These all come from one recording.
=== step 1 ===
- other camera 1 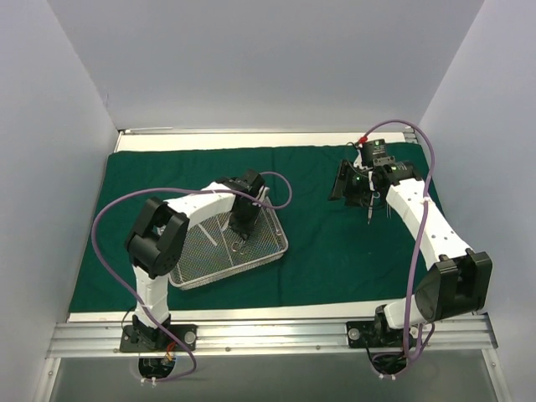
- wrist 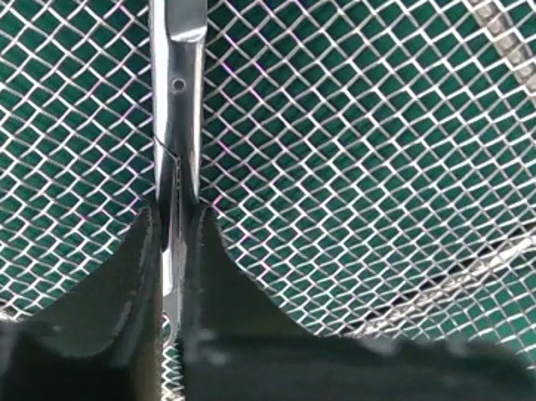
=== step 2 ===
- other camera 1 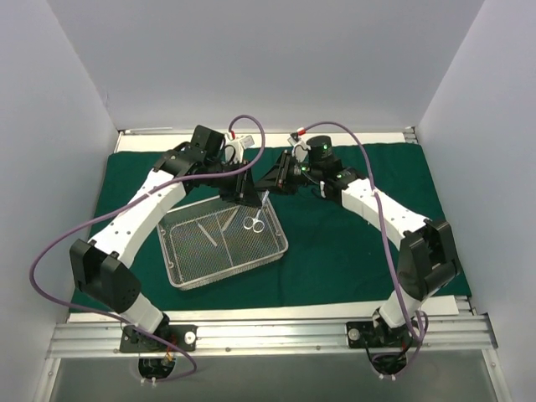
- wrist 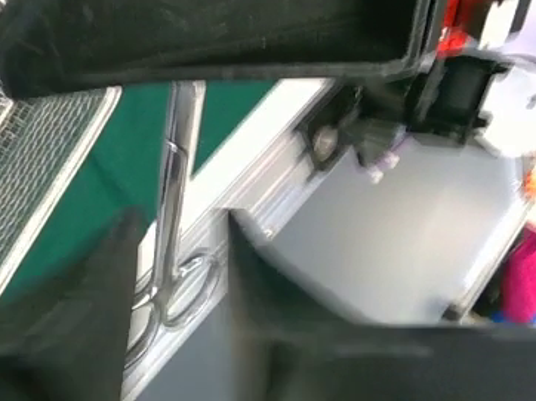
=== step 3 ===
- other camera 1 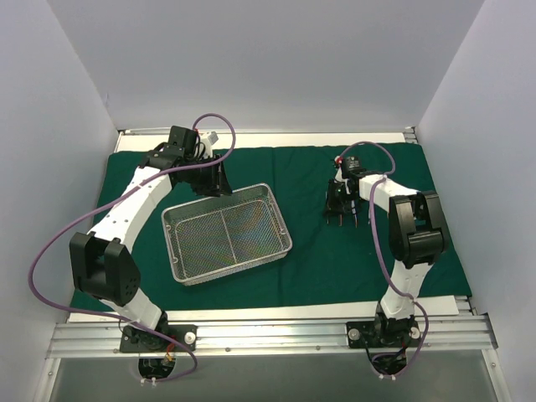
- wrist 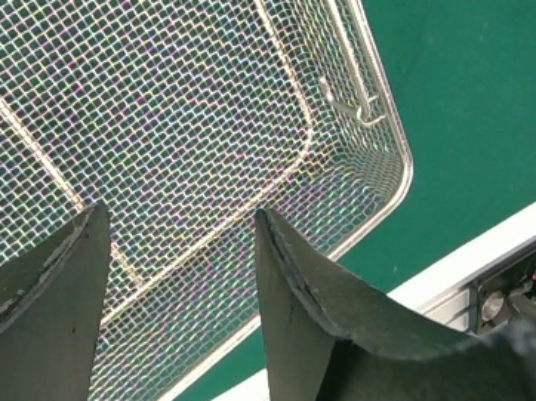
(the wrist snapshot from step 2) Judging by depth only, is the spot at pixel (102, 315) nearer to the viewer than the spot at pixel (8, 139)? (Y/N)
Y
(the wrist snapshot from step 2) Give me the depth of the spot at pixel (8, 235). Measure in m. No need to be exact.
0.31 m
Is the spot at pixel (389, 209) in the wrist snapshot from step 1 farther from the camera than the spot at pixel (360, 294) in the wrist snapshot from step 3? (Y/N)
Y
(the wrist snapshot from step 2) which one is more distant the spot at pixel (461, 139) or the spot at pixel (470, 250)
the spot at pixel (470, 250)
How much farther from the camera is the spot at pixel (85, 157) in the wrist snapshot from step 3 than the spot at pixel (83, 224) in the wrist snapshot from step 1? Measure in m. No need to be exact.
0.16 m
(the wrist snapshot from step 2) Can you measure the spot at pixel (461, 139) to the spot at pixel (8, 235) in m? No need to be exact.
0.37 m
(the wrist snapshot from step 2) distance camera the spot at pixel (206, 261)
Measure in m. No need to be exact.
0.51 m
